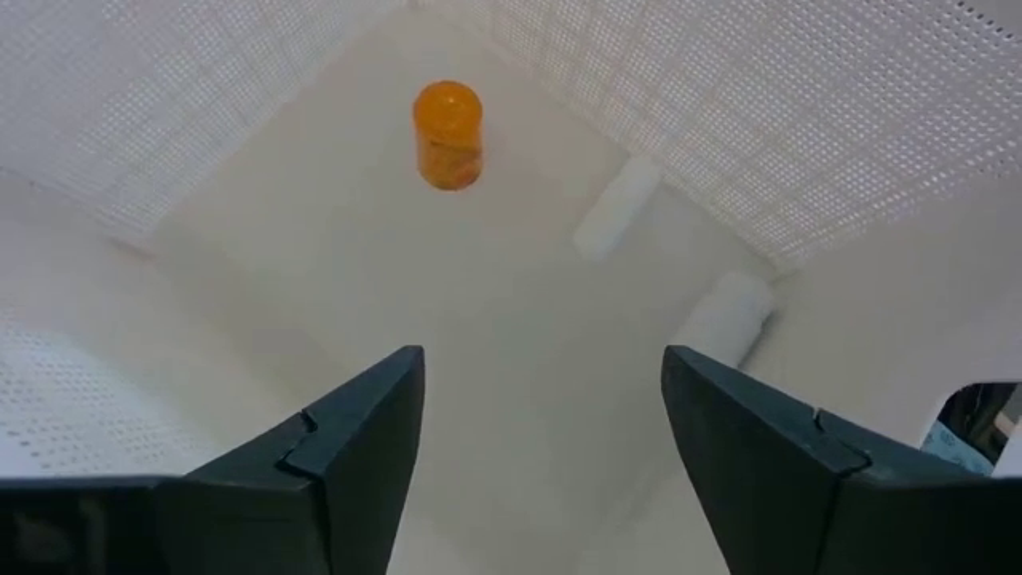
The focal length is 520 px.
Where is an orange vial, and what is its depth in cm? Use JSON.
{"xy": [447, 134], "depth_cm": 28.1}
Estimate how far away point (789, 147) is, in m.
0.257
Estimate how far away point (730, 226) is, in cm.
33.3
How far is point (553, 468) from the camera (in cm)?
29.9
